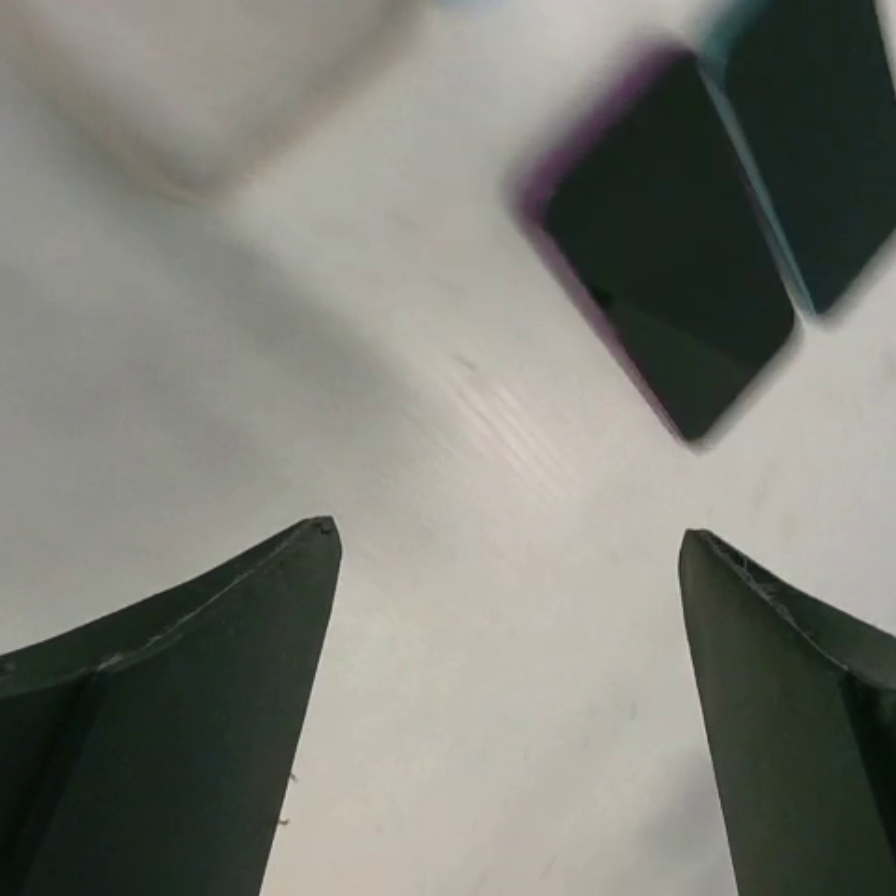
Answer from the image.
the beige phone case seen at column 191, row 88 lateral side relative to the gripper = left
